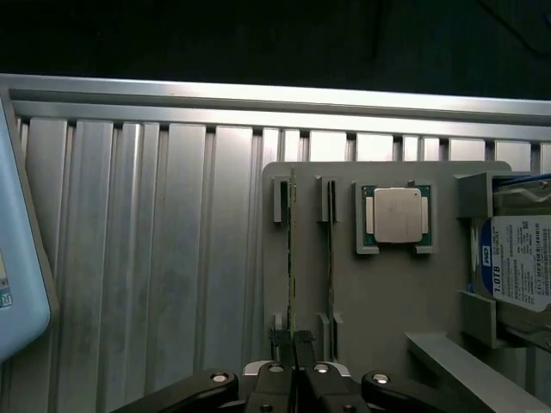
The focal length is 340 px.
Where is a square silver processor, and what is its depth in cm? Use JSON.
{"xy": [399, 206], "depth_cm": 26.5}
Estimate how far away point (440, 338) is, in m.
0.270
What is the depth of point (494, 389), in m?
0.188
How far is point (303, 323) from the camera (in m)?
0.273
